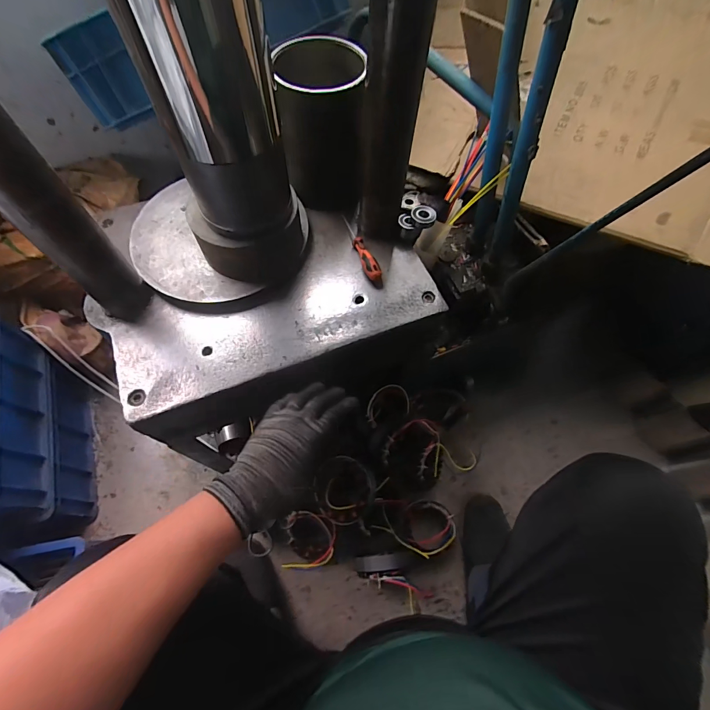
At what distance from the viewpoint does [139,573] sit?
286mm

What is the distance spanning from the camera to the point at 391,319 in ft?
1.72

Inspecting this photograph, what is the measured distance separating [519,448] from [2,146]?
3.319ft

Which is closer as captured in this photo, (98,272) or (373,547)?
(98,272)

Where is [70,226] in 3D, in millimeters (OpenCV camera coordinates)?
(-306, -138, 389)

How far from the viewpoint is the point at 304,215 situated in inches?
22.79

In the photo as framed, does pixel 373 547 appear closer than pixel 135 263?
No

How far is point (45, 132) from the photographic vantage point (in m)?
0.81

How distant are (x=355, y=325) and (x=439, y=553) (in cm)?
58.2

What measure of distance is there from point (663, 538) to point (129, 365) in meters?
0.66

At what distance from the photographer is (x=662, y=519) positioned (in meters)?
0.39

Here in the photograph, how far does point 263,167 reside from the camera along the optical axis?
1.350 feet

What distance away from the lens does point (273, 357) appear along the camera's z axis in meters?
0.49

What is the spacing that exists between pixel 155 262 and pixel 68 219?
0.487 feet

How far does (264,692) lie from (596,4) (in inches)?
47.35

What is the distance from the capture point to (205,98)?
0.33 meters

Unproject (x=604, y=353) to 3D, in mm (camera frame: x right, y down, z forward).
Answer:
(679, -4, 984)

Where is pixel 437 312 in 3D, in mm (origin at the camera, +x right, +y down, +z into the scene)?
(122, -63, 534)

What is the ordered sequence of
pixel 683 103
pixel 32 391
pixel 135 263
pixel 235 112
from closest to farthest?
pixel 235 112
pixel 135 263
pixel 683 103
pixel 32 391

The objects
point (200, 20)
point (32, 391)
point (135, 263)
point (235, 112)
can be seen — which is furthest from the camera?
point (32, 391)

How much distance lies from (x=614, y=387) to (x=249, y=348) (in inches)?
38.42

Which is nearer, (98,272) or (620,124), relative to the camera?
(98,272)

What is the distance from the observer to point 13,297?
835 mm
